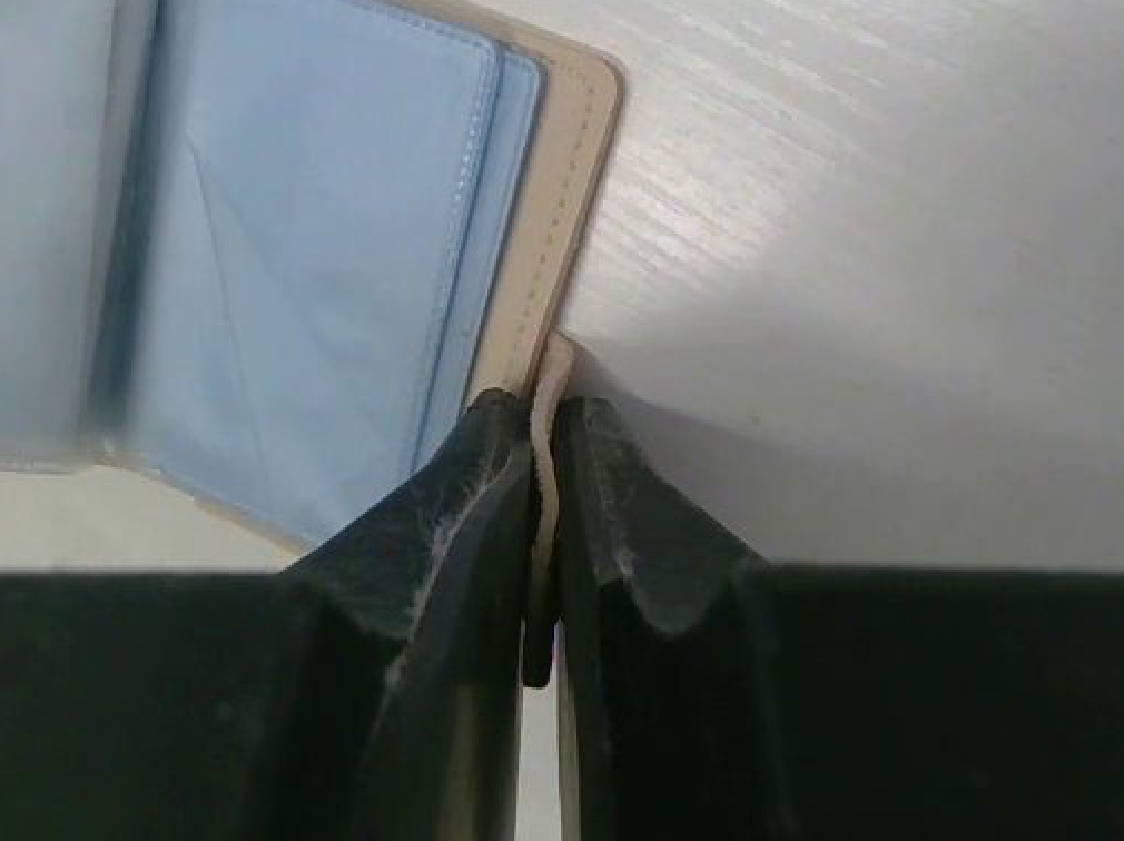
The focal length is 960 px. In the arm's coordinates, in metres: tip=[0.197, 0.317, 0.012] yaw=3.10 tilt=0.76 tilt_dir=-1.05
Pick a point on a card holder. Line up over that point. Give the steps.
Card holder: at (119, 172)
Going straight down, the gripper lands at: (544, 420)
Gap right in the image ≈ -0.073 m
Gap up in the image ≈ 0.036 m
Image right, in the arm's axes = (cos(yaw), sin(yaw)) = (cos(3.10), sin(3.10)) = (-0.999, 0.042)
Image up, in the arm's axes = (-sin(yaw), cos(yaw)) = (-0.042, -0.999)
Move = gap right × image right + gap up × image up = -0.073 × (-0.999, 0.042) + 0.036 × (-0.042, -0.999) = (0.071, -0.039) m
Target = tip + move = (0.197, 0.317) + (0.071, -0.039) = (0.268, 0.278) m
Distance to move = √(0.071² + (-0.039)²) = 0.081 m
Lined up already (within 0.02 m)? 0.081 ≥ 0.02, so no
